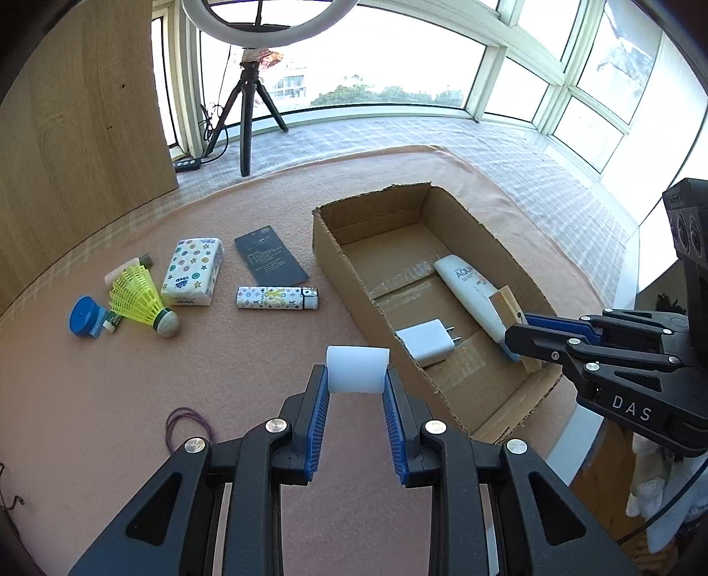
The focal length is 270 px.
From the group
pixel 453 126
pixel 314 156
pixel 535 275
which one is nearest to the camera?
pixel 535 275

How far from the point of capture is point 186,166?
37.0 cm

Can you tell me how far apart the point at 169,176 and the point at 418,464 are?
0.48 metres

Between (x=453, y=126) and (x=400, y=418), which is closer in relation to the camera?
(x=400, y=418)

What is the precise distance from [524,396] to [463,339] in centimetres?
8.9

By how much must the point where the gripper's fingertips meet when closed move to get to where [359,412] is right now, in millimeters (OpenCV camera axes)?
(4, 58, 89)

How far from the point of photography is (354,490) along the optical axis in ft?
0.60

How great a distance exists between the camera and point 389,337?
200 millimetres

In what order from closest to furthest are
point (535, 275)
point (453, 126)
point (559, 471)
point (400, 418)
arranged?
point (400, 418) < point (559, 471) < point (535, 275) < point (453, 126)

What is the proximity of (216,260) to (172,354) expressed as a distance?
4.23 inches

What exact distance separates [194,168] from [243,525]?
0.51 meters

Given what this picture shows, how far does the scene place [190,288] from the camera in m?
0.23

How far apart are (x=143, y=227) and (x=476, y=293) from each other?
0.45 meters

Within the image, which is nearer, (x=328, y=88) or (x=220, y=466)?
(x=220, y=466)

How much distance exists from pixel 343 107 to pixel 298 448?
2.344ft

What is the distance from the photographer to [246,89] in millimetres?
304

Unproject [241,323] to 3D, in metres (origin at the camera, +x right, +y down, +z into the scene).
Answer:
(-0.110, 0.020, 0.247)

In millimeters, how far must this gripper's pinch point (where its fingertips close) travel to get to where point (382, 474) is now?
125

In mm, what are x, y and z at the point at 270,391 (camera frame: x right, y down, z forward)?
(-73, 76, 218)

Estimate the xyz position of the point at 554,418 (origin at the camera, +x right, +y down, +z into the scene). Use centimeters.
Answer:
(23.0, 13.2, 23.2)

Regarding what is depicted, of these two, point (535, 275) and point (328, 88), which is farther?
point (328, 88)

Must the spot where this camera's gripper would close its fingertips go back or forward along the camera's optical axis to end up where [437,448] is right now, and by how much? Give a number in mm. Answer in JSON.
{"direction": "back", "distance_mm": 62}

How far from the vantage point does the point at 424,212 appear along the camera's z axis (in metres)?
0.34

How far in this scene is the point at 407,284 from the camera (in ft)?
0.95

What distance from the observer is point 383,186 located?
39.6 cm

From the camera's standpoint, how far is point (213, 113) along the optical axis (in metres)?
0.34

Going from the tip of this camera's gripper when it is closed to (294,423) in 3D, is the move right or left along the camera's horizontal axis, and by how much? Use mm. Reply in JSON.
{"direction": "left", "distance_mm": 19}
